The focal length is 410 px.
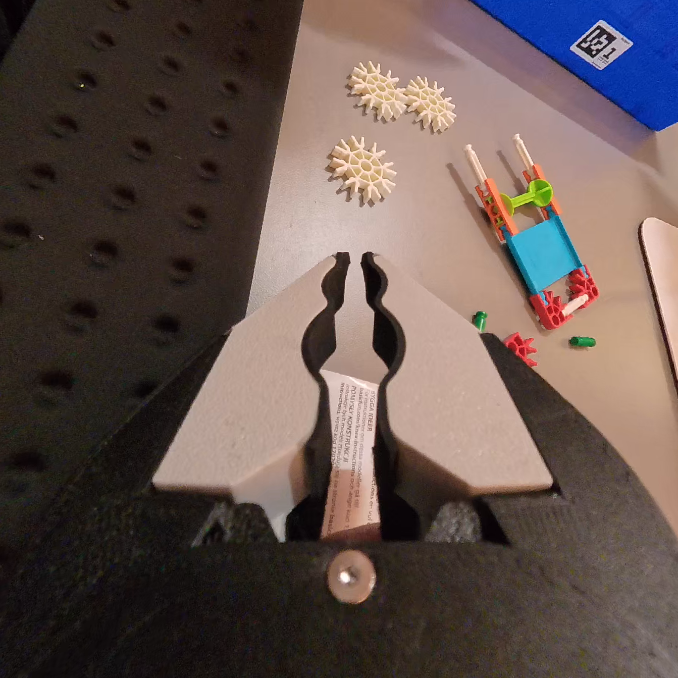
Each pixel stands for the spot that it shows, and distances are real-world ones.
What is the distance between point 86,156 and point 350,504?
6.32 inches

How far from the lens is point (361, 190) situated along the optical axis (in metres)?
0.210

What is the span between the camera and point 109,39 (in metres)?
0.150

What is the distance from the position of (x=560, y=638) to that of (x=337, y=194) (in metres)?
0.191

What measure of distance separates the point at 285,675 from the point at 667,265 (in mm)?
400

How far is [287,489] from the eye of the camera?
0.074 metres

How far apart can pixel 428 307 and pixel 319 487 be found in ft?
0.303

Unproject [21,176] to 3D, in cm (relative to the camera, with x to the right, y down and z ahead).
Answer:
(-10.0, -5.2, 12.9)

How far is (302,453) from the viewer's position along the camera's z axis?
0.072 meters

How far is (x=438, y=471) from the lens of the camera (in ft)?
0.223

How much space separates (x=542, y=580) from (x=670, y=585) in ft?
0.061

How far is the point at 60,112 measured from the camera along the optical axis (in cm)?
13.7

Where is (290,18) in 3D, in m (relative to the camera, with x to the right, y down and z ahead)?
(-0.025, -0.167, 0.194)

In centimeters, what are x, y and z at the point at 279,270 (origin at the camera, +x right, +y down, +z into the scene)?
(-2.6, -3.2, 18.0)

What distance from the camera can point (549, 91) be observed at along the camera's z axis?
31.7cm

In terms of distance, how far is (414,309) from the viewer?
0.102m

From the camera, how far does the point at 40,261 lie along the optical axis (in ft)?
0.414
